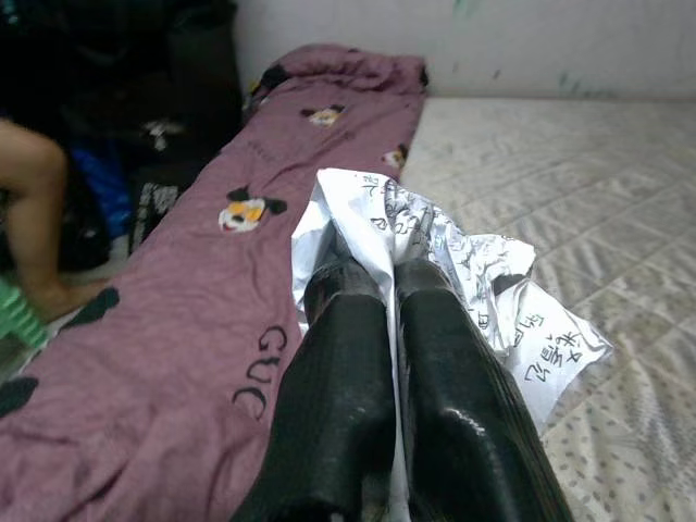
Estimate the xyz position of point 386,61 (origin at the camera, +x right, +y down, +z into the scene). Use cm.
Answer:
(10.4, -53.3, 120.3)

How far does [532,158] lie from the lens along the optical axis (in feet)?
3.08

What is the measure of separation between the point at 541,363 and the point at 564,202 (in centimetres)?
77.3

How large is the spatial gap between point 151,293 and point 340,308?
611 millimetres

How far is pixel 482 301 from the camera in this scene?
0.355 feet

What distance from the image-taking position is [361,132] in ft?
3.30

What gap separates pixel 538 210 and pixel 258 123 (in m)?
0.67

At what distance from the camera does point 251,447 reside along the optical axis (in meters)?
0.41

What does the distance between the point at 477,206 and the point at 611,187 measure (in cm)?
26.9

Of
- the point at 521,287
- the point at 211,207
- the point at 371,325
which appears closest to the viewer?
the point at 371,325

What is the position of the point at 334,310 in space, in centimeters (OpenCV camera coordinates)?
(-0.2, 0.8, 7.0)

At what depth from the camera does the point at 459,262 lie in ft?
0.37

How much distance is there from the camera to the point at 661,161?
0.91 meters

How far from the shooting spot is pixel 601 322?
0.56 metres

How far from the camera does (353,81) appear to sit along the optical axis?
122.2cm

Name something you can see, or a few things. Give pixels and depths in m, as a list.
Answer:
- mattress (608, 173): 0.877 m

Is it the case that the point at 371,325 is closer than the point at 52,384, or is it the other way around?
the point at 371,325

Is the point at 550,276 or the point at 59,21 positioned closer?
the point at 550,276
